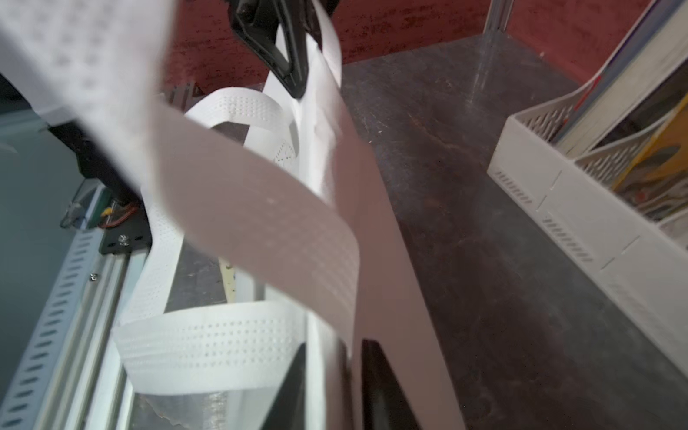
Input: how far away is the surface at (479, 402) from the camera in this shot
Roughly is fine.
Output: Estimated at 27 cm.
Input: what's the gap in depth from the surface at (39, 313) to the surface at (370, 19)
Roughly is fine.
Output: Estimated 28 cm.
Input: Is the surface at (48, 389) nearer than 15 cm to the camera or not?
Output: No
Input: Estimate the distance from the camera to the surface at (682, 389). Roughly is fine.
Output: 26 cm, roughly.
